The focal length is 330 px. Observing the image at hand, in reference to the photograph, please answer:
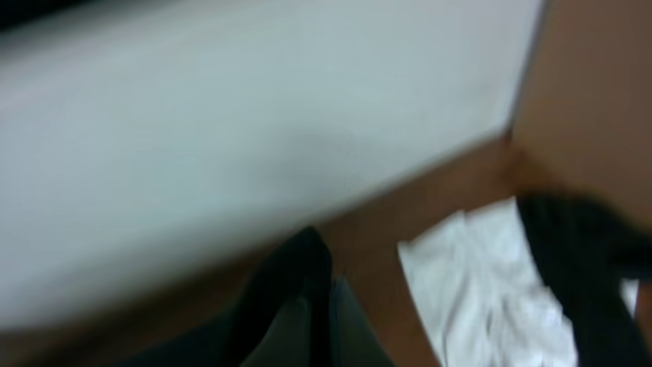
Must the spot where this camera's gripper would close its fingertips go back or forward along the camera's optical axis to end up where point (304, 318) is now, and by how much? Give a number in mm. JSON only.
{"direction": "back", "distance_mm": 27}

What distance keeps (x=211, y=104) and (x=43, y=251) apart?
0.26 metres

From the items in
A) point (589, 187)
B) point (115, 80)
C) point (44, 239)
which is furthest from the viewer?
point (589, 187)

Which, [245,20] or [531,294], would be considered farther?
[531,294]

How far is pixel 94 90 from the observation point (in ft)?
0.94

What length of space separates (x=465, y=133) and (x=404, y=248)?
0.734ft

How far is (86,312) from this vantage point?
0.47m

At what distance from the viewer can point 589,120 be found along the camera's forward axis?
17.19 inches

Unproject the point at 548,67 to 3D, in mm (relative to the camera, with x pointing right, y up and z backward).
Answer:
(321, 162, -465)

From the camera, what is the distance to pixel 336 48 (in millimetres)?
354

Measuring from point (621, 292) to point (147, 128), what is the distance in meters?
0.55

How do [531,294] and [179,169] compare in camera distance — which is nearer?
[179,169]

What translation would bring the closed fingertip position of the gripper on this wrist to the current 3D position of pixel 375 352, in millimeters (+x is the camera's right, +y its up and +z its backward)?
(9, 5, 38)

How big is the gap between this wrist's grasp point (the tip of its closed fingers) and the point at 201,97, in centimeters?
28.9

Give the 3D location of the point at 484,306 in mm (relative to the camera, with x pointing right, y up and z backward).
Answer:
(202, -155, -410)

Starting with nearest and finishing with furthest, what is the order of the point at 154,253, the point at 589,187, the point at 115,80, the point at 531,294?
the point at 115,80 < the point at 531,294 < the point at 154,253 < the point at 589,187

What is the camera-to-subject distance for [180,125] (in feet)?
1.11

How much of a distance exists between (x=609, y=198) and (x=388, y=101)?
33.1cm

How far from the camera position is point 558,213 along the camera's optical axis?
18.01 inches

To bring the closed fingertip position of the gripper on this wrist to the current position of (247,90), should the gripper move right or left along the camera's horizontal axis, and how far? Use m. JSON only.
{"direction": "left", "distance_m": 0.079}

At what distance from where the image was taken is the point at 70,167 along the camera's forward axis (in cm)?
32.0

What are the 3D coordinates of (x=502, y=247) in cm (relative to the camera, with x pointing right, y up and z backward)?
(24.7, -8.9, -45.1)

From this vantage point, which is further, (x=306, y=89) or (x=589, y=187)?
(x=589, y=187)

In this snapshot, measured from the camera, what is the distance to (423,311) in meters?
0.43

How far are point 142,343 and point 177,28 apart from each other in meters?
0.43

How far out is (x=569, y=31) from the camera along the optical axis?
1.370 ft

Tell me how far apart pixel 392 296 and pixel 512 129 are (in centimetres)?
36.4
